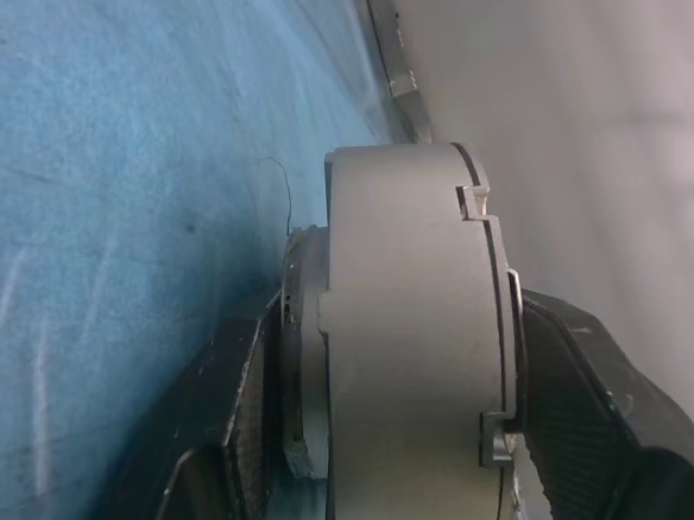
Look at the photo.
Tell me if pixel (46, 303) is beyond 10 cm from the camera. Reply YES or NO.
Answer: NO.
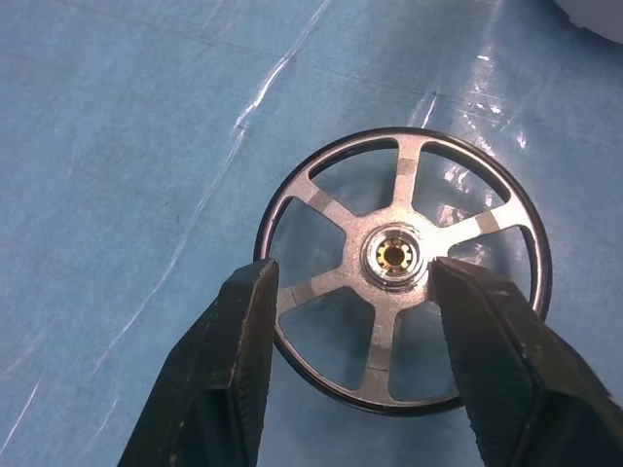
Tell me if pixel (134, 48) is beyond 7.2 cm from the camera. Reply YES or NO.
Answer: YES.
